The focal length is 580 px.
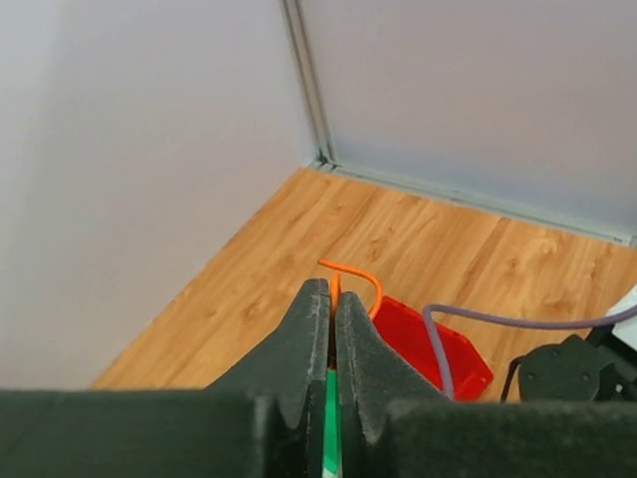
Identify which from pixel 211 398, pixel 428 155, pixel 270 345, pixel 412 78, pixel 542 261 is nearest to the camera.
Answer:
pixel 211 398

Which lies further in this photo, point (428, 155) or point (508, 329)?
point (428, 155)

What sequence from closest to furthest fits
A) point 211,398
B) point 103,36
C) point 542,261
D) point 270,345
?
point 211,398
point 270,345
point 103,36
point 542,261

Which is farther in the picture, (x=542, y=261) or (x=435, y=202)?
(x=435, y=202)

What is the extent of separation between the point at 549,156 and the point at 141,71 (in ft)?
2.221

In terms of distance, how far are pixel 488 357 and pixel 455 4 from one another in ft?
1.772

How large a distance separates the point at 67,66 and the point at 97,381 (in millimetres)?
481

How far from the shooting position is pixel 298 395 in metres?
0.080

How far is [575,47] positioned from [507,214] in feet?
1.096

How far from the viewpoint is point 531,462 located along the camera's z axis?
0.032 meters

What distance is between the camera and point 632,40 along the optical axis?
30.74 inches

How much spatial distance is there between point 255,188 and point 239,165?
7.2 centimetres

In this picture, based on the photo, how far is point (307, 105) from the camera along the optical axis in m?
1.189

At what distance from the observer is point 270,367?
0.092 metres

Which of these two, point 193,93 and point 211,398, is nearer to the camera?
point 211,398

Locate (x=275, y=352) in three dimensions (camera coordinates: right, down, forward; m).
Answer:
(-0.007, 0.019, 0.098)

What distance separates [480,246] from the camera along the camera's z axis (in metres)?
0.971

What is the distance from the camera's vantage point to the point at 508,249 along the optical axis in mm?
955

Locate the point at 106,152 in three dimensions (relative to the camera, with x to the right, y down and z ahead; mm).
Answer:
(-305, -125, 839)

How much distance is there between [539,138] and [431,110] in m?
0.200

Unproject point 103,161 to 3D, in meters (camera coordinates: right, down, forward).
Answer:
(-0.309, -0.112, 0.840)

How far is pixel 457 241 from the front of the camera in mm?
992

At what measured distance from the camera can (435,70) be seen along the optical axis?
38.97 inches
